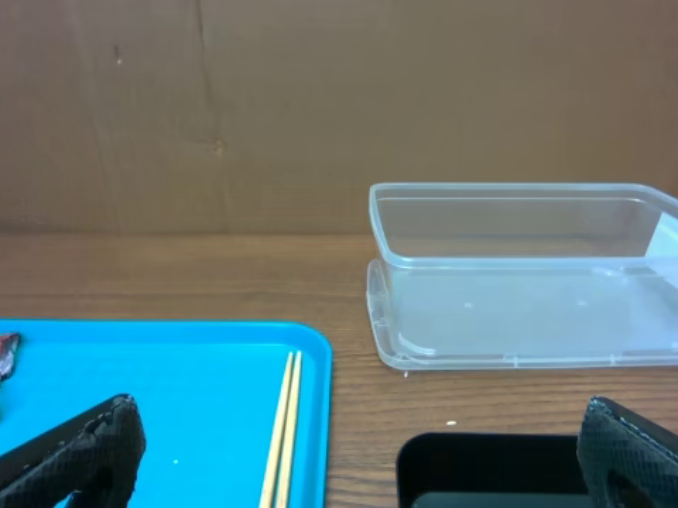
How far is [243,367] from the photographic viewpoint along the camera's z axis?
0.387m

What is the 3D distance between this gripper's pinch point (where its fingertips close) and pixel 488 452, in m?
0.210

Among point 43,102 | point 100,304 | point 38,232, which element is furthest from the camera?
point 38,232

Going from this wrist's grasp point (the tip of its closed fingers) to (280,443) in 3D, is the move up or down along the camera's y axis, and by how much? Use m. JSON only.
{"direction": "down", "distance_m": 0.094}

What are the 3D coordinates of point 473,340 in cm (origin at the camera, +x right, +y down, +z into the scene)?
(11.5, 7.4, 38.5)

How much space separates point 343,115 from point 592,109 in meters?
0.314

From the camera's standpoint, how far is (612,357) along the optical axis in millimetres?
388

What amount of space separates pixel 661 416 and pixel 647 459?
0.340 m

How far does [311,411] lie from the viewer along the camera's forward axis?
1.112 feet

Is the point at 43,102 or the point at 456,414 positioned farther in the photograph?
the point at 43,102

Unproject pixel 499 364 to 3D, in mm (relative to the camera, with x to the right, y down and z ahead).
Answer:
(137, 94, 385)

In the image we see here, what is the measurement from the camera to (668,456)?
0.218 feet

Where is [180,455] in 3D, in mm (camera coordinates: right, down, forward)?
(-105, 134, 308)

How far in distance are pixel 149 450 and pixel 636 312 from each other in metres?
0.390

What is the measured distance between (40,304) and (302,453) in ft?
1.136

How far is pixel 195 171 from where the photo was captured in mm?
606

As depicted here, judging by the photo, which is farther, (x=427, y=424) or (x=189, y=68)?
(x=189, y=68)

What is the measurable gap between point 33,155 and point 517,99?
2.030 ft

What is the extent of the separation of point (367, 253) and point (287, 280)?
119 millimetres

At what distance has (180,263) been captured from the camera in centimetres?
56.8

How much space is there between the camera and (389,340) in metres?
0.417

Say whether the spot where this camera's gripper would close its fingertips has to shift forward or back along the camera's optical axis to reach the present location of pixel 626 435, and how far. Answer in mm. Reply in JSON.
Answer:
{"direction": "back", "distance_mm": 18}

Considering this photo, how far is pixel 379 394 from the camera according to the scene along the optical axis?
14.25 inches

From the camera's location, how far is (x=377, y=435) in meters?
0.324

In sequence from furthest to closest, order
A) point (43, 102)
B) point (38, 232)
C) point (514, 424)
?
point (38, 232)
point (43, 102)
point (514, 424)

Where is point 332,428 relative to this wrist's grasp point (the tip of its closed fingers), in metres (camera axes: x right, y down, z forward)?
(-0.008, 0.091, 0.236)

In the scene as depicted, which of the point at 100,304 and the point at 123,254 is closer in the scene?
the point at 100,304
